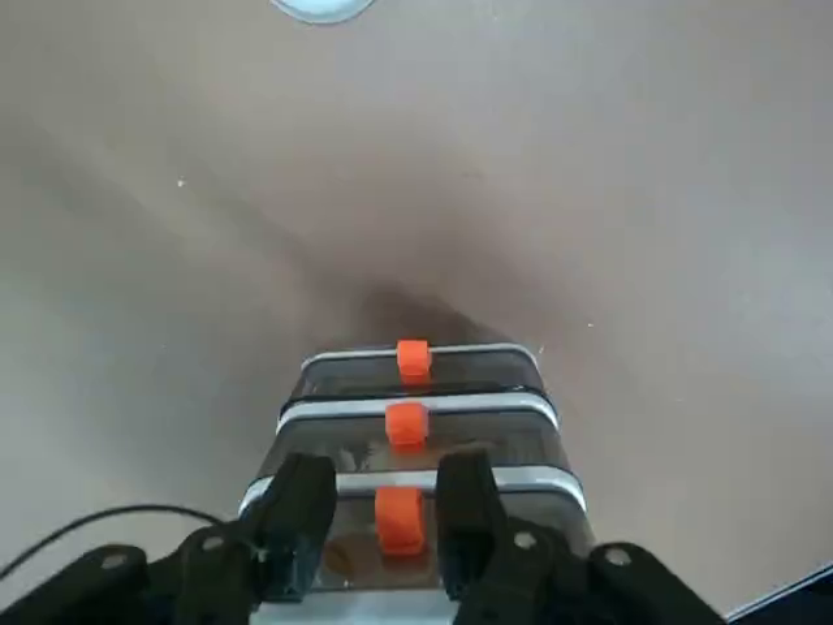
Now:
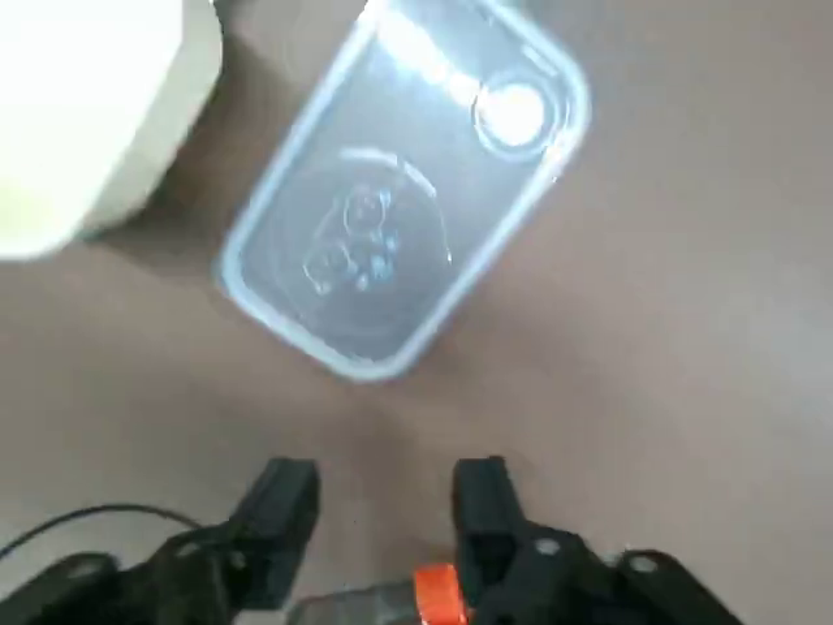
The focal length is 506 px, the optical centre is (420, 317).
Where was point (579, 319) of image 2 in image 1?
out of view
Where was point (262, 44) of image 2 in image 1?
out of view
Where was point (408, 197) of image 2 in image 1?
out of view
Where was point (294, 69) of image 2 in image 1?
out of view
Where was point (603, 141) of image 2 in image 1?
out of view
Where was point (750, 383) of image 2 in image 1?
[799, 96]
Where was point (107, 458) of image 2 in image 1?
out of view
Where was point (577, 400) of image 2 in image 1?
[575, 92]
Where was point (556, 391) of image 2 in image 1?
[550, 74]
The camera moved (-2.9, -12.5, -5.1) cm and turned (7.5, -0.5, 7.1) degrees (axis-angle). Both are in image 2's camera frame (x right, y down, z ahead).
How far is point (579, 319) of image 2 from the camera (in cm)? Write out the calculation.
In image 1: out of view, so can't triangulate
Depth ≈ 26.9 cm
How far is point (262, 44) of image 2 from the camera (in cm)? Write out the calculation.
In image 1: out of view, so can't triangulate
Depth ≈ 22.9 cm
